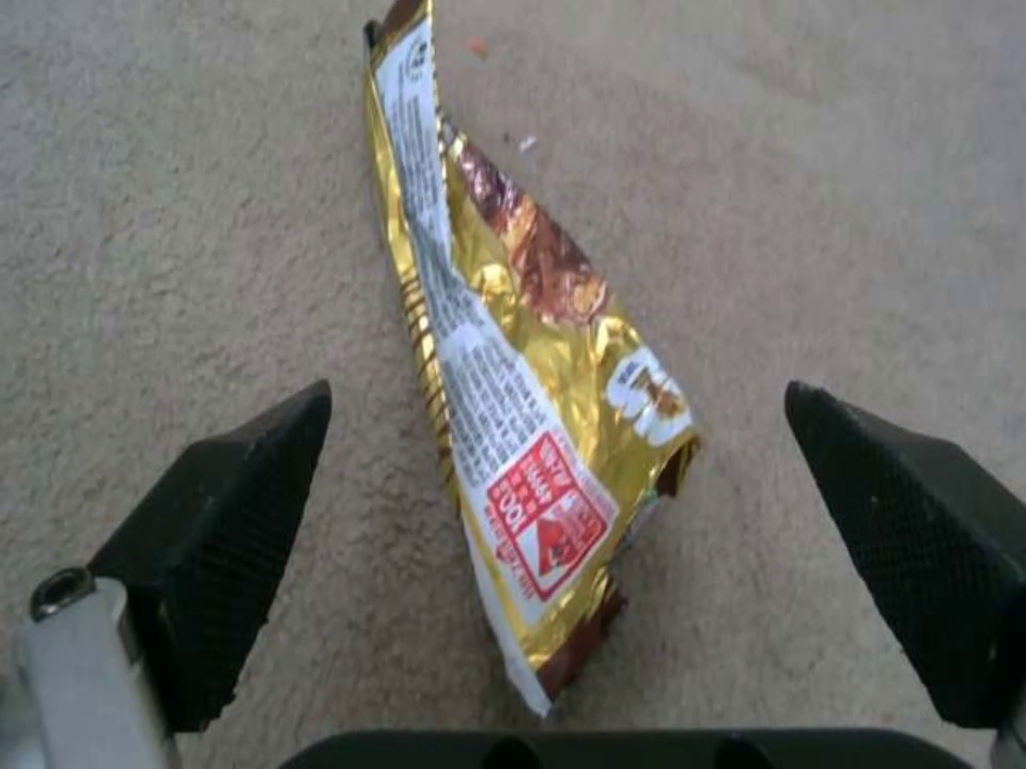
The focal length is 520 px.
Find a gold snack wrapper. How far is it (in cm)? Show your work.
Location: (513, 354)
Edge pixels: (419, 373), (623, 312)
Apparent size = sqrt((623 - 419)**2 + (373 - 312)**2) = 213 px
True size ~ 6.7 cm
Distance = focal length * true size / apparent size = 520 * 6.7 / 213 = 16.4 cm
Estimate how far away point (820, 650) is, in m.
0.17
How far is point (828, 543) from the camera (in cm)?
18.1
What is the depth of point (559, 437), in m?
0.16
